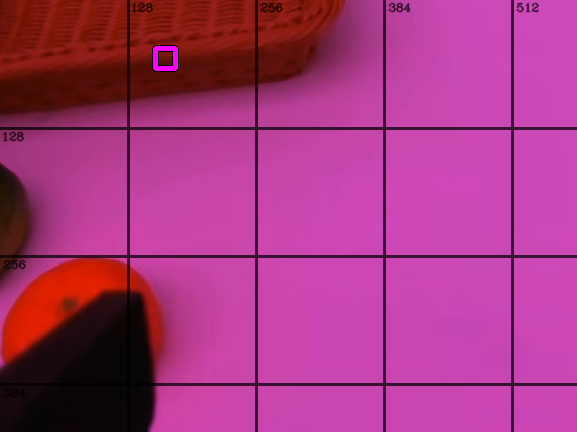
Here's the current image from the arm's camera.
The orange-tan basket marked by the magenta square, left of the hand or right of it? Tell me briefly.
Looks like left.

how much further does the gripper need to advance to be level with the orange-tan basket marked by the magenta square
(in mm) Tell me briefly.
Roughly 367 mm ahead of the tips.

